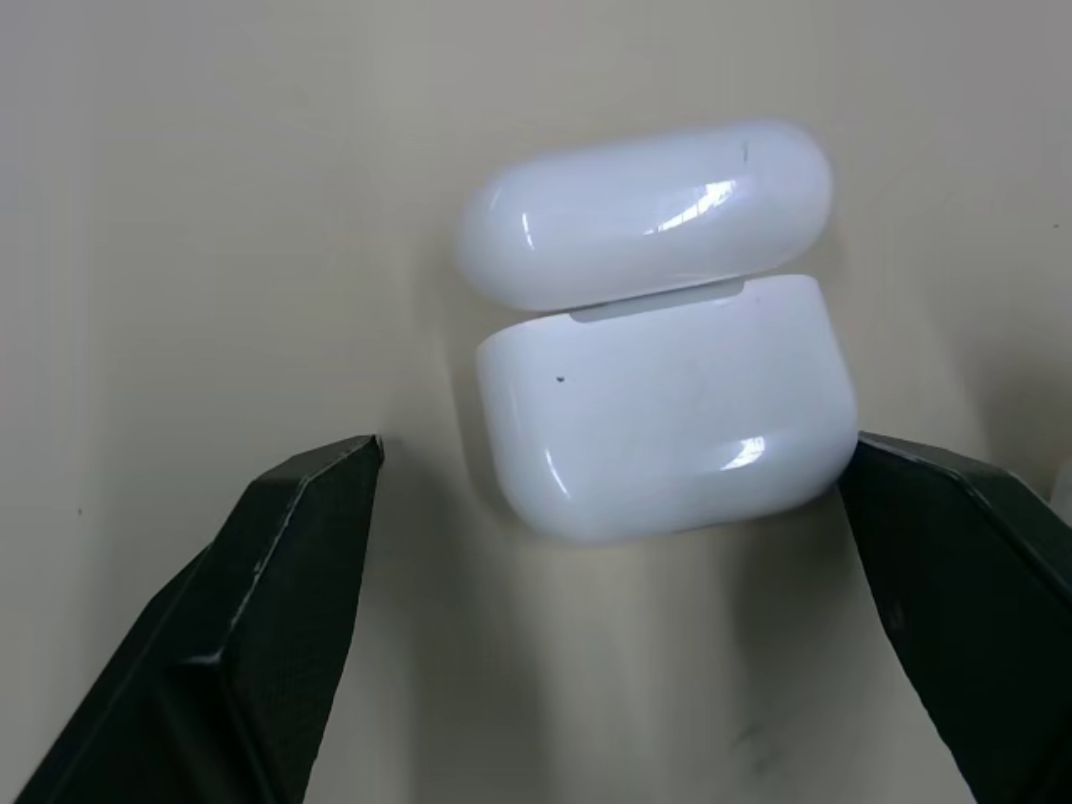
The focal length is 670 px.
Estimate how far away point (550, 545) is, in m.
0.10
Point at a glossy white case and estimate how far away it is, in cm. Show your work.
Pixel: (687, 409)
Edges: (493, 446), (849, 379)
Apparent size = sqrt((849 - 493)^2 + (446 - 379)^2) = 362 px
True size ≈ 4.7 cm
Depth = focal length * true size / apparent size = 670 * 4.7 / 362 = 8.7 cm
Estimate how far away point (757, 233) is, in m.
0.08
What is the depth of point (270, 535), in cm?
6.5
